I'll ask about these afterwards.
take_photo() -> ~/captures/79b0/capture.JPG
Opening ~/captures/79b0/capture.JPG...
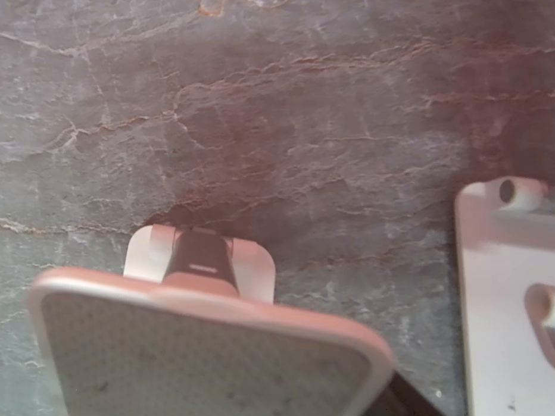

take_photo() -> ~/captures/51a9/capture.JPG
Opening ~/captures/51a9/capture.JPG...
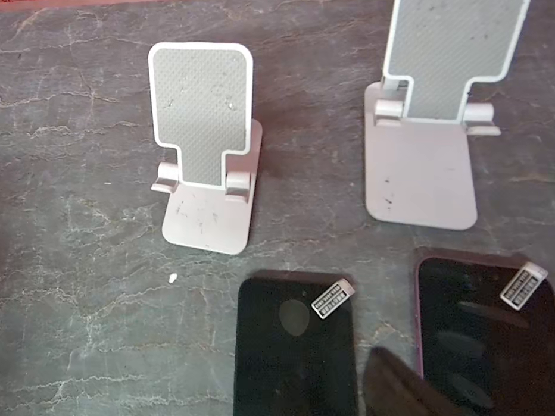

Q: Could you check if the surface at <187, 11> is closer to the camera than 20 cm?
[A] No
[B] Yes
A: A
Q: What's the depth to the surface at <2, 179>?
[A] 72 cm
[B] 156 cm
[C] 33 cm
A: C
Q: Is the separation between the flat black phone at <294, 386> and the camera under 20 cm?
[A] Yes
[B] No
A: B
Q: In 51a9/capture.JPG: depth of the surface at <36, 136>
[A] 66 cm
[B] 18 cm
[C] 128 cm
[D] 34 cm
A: D
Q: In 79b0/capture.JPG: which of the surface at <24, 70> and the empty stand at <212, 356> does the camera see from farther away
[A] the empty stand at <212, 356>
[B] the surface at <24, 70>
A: B
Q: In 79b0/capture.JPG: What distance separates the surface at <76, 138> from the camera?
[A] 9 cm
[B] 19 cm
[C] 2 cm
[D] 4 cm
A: B
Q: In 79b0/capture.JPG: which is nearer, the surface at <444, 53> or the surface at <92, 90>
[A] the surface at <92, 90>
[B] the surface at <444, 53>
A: A
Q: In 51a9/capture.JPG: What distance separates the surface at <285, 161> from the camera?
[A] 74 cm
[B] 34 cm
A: B
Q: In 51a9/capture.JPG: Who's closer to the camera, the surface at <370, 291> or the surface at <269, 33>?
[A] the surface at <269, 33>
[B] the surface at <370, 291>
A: B
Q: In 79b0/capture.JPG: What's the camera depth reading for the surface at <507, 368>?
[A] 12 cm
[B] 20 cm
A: B
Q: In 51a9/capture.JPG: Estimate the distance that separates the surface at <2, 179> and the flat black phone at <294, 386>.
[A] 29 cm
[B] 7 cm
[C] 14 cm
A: A
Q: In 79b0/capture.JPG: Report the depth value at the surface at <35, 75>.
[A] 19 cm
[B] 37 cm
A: A
